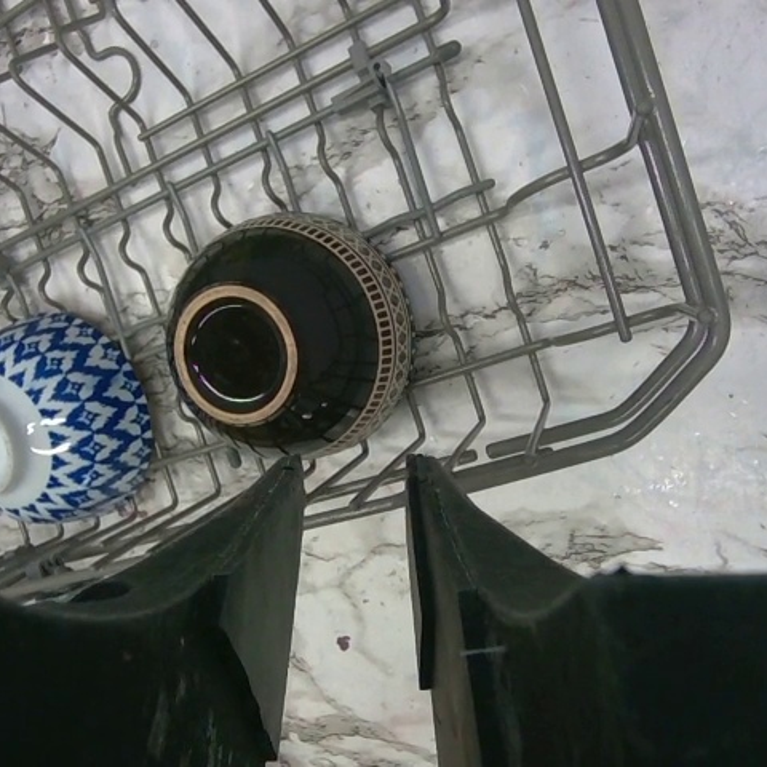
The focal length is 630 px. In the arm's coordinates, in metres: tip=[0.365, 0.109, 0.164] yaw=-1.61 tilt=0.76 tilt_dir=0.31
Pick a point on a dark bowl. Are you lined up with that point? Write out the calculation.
Dark bowl: at (290, 326)
Going straight down, the gripper lands at: (472, 379)
Offset right in the picture ~ -0.054 m
Offset up in the picture ~ 0.029 m
Picture right, in the arm's axes = (cos(yaw), sin(yaw)) = (cos(-1.61), sin(-1.61)) = (-0.039, -0.999)
Picture up, in the arm's axes = (-sin(yaw), cos(yaw)) = (0.999, -0.039)
Move = offset right * picture right + offset up * picture up = -0.054 * (-0.039, -0.999) + 0.029 * (0.999, -0.039) = (0.031, 0.053) m
Target = tip + move = (0.365, 0.109) + (0.031, 0.053) = (0.396, 0.162) m
Length of the move = sqrt(0.031**2 + 0.053**2) = 0.061 m
Lined up (within 0.02 m)? 0.061 >= 0.02, so no
